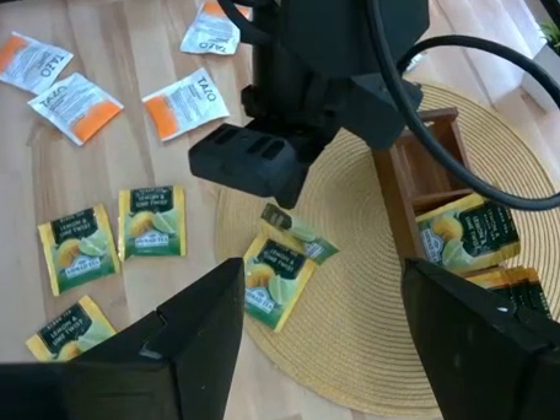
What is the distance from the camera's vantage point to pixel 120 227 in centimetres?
40.6

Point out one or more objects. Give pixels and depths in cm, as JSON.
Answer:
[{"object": "brown compartment tray", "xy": [442, 194], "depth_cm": 36.8}]

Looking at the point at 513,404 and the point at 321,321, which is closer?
the point at 513,404

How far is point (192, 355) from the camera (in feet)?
0.215

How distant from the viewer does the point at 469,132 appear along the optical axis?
0.450m

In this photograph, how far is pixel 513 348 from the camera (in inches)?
2.53

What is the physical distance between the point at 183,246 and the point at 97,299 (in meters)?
0.093

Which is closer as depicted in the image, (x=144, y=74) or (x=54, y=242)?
(x=54, y=242)

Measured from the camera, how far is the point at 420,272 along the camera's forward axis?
10.0cm

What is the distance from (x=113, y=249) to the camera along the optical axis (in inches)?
15.67

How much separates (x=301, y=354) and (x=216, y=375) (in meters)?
0.307

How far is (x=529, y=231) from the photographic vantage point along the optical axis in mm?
410

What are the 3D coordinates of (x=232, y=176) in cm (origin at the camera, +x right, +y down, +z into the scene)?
(-2.6, -1.8, 21.9)

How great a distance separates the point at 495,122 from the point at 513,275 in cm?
21.3

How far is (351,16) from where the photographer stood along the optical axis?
16.1 centimetres

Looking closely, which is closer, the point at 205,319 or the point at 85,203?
the point at 205,319

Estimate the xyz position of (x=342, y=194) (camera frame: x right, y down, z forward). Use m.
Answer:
(0.066, -0.016, 0.422)

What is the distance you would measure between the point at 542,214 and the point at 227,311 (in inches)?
17.40
